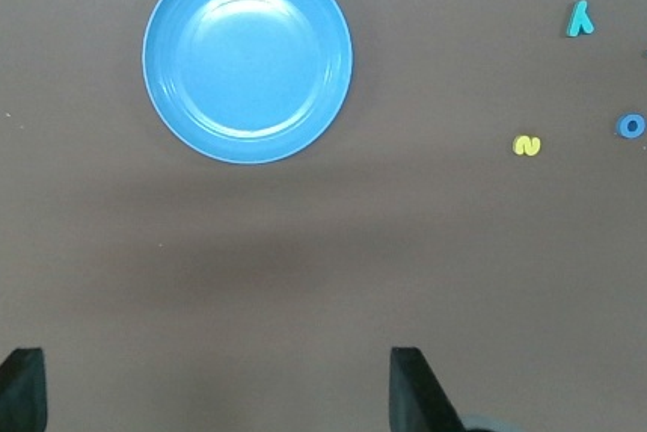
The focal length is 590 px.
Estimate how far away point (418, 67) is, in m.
0.575
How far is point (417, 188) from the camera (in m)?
0.597
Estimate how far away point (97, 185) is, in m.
0.596
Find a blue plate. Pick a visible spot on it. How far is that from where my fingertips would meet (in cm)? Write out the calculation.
Where the fingertips would meet: at (219, 360), depth ≈ 16.4 cm
Blue plate: at (248, 59), depth ≈ 56.7 cm
Forward = object depth - fingertip depth = 56.7 - 16.4 = 40.3 cm
Right of the fingertips ≈ 0.2 cm
Down from the fingertips ≈ -13.9 cm
Total distance = sqrt(forward^2 + right^2 + down^2) = sqrt(40.3^2 + 0.2^2 + (-13.9)^2) = 42.6 cm
